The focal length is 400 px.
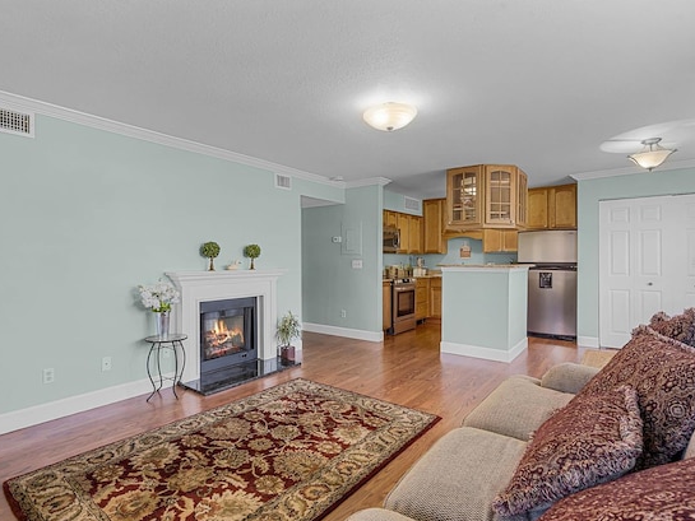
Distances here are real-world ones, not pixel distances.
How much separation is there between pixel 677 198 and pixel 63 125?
684 cm

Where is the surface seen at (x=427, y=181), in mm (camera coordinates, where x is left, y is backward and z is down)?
(-1228, -6213, -1220)

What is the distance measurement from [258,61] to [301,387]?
2854 millimetres

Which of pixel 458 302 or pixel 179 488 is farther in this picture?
pixel 458 302

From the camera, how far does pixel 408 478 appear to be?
4.78 ft

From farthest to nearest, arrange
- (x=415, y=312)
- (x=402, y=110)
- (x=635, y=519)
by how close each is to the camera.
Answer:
(x=415, y=312)
(x=402, y=110)
(x=635, y=519)

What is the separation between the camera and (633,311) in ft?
18.2

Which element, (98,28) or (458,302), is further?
(458,302)

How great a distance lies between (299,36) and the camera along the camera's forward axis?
214cm

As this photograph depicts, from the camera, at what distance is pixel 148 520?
1.88m

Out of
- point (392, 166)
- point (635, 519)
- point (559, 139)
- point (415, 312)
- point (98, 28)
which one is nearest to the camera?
point (635, 519)

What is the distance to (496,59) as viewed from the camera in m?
2.43

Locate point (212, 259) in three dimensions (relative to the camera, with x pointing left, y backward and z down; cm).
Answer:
(146, -421, -1)

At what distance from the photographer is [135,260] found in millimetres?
3591

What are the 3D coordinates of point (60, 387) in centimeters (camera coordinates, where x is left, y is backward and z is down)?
(232, -310, 103)

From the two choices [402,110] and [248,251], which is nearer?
[402,110]

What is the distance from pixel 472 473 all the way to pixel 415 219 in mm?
6658

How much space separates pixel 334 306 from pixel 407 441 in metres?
3.88

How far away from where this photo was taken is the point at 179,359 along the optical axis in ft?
12.8

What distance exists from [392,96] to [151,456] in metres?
2.95

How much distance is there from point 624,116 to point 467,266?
2312 millimetres

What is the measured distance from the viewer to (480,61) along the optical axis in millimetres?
2459

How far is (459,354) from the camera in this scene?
17.2 ft
